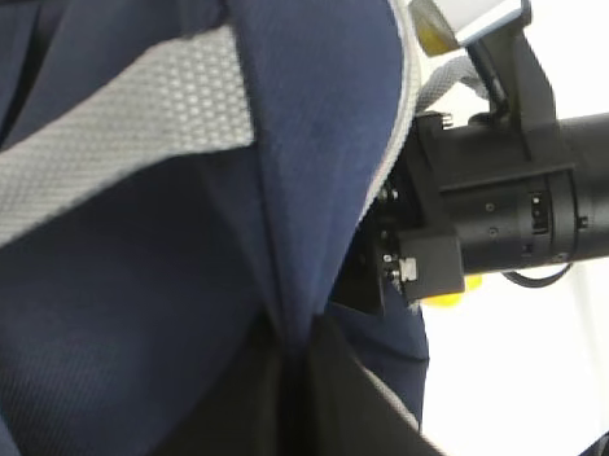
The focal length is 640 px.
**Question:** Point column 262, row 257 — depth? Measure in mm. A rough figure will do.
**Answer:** Approximately 105 mm.

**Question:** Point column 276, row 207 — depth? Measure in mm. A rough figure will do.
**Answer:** Approximately 104 mm.

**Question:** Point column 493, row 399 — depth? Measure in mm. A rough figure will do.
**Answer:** Approximately 472 mm.

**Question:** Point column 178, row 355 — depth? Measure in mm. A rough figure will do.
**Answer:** Approximately 134 mm.

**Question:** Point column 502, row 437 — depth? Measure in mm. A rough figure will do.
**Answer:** Approximately 480 mm.

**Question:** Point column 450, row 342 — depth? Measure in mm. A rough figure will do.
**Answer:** Approximately 446 mm.

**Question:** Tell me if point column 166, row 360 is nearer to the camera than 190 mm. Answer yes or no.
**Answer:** Yes.

